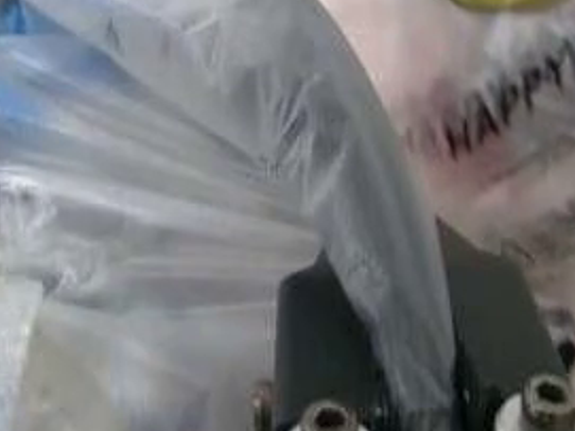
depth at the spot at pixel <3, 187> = 0.163 meters
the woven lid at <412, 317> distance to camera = no woven lid in this image
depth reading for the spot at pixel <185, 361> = 0.154 meters
